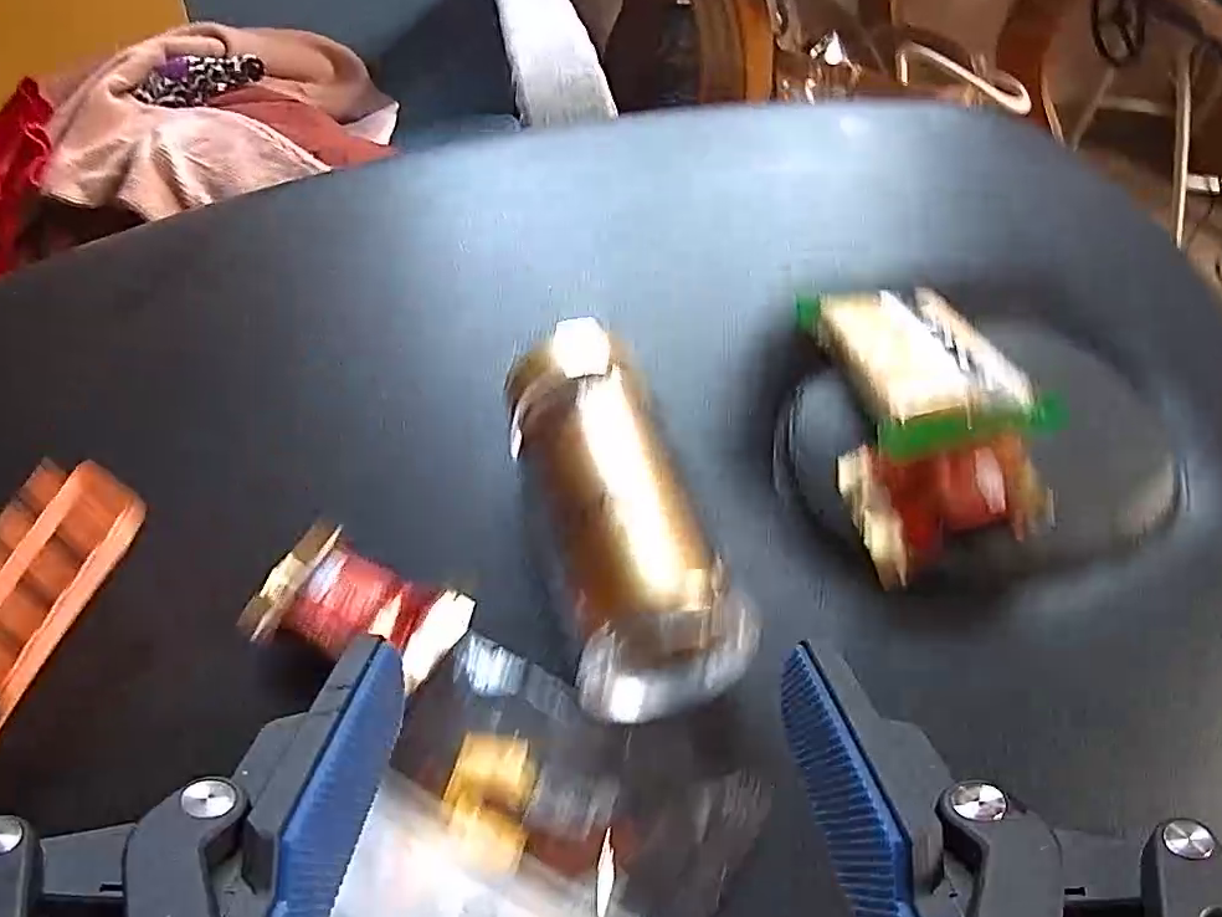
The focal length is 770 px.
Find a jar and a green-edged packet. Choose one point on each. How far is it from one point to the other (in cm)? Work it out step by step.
Jar: pixel (624, 521), depth: about 19.2 cm
Green-edged packet: pixel (928, 353), depth: about 23.1 cm
Gap across the image: about 11.3 cm
Depth gap = 23.1 - 19.2 = 3.9 cm
Total distance = sqrt(gap across the image^2 + depth gap^2) = sqrt(11.3^2 + 3.9^2) = 12.0 cm
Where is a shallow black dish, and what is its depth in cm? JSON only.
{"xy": [1114, 471], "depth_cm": 22.9}
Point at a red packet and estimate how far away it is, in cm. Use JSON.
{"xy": [357, 602], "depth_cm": 20.8}
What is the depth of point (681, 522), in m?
0.193
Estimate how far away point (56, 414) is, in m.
0.310
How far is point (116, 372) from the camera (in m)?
0.323
